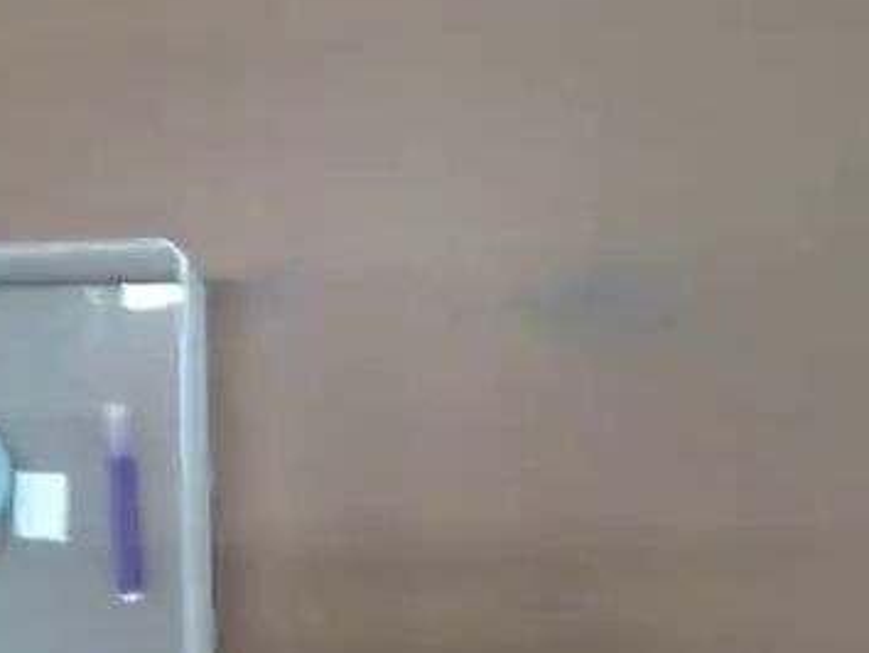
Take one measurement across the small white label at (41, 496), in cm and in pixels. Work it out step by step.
Real span ~ 4.5 cm
Edge pixels: (41, 472), (41, 538)
Span in pixels = 538 - 472 = 66 px
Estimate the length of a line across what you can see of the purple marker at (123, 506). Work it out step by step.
Real span ~ 13.3 cm
Edge pixels: (117, 403), (130, 599)
Span in pixels = sqrt((130 - 117)**2 + (599 - 403)**2) = 196 px
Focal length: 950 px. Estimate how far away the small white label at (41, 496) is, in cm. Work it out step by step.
Distance = focal length * real span / span in pixels = 950 * 4.5 / 66 = 64.8 cm
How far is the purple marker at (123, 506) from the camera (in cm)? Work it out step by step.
Distance = focal length * real span / span in pixels = 950 * 13.3 / 196 = 64.5 cm
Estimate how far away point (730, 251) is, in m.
0.61
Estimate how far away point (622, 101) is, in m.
0.60
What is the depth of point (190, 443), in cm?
58.1
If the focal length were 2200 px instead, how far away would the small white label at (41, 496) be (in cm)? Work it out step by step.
Distance = focal length * real span / span in pixels = 2200 * 4.5 / 66 = 150.0 cm
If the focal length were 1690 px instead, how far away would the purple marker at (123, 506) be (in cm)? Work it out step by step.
Distance = focal length * real span / span in pixels = 1690 * 13.3 / 196 = 114.7 cm
